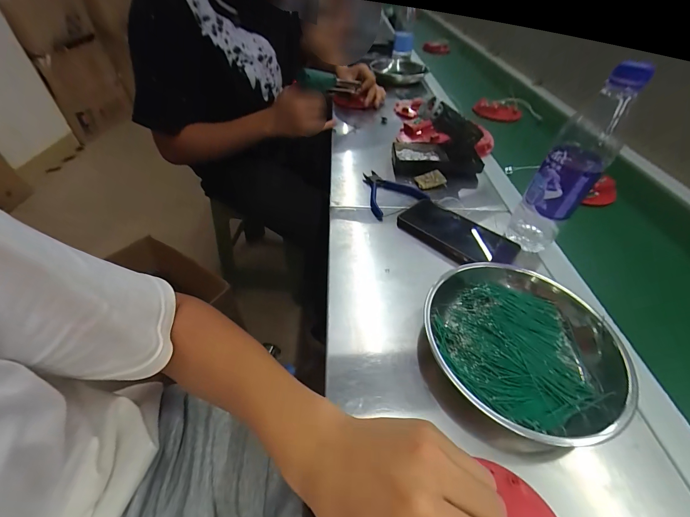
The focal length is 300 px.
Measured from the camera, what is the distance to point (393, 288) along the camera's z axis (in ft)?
1.279

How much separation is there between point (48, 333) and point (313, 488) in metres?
0.203

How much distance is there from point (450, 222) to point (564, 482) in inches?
12.83

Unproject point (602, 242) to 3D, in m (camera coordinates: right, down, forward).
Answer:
(0.479, -0.030, 0.566)

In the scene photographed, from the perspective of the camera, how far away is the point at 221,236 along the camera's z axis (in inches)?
42.99

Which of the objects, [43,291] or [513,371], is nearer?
[43,291]

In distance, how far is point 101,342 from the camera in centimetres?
23.3

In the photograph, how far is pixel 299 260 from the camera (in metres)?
1.088

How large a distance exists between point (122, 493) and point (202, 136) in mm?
742

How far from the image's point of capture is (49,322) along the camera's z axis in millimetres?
201

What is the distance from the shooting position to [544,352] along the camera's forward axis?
0.308 m

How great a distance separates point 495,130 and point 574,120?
2.045 feet

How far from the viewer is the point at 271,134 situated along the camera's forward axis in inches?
29.55

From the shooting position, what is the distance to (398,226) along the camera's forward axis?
468 mm

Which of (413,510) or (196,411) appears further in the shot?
(196,411)

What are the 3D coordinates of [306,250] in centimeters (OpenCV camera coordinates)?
(-13.2, -2.9, 104.9)

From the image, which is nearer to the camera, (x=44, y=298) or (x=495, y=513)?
(x=495, y=513)

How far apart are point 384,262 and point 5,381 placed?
13.89 inches

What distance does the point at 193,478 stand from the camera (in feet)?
1.086

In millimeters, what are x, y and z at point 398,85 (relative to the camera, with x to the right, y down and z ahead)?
(191, -611, 1062)

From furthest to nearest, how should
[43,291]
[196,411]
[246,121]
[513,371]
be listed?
1. [246,121]
2. [196,411]
3. [513,371]
4. [43,291]

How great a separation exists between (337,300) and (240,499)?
242 millimetres

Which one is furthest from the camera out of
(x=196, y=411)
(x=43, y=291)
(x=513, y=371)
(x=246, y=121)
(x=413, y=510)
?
(x=246, y=121)
